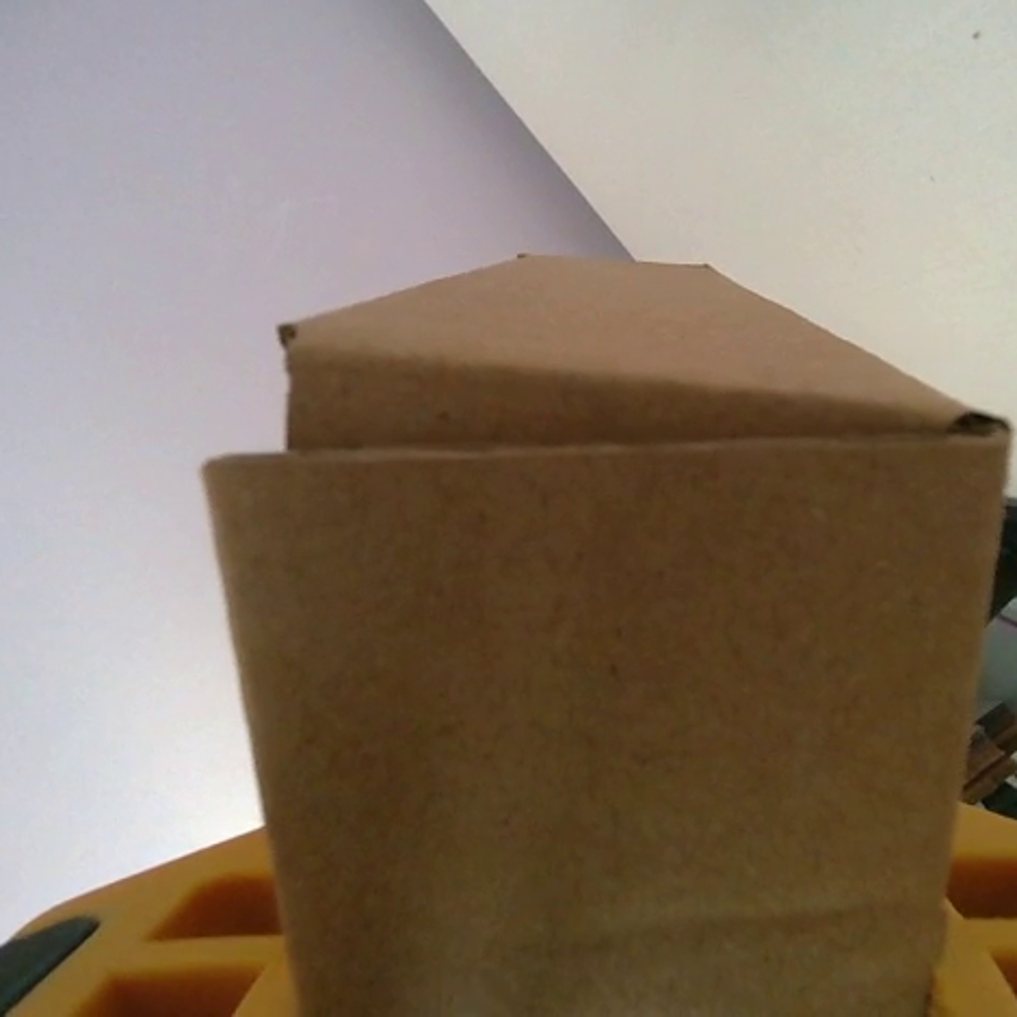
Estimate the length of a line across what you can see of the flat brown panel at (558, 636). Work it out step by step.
True size ≈ 4.5 cm
Endpoints: (232, 636), (981, 636)
Size in the image = 981 − 232 = 749 px
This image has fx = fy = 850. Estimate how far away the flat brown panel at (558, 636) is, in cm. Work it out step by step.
Depth = focal length × true size / size in the image = 850 × 4.5 / 749 = 5.1 cm
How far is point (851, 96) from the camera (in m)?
0.342
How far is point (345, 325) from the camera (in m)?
0.054
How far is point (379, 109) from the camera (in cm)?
64.0
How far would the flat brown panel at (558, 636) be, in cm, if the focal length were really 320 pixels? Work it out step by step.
Depth = focal length × true size / size in the image = 320 × 4.5 / 749 = 1.9 cm
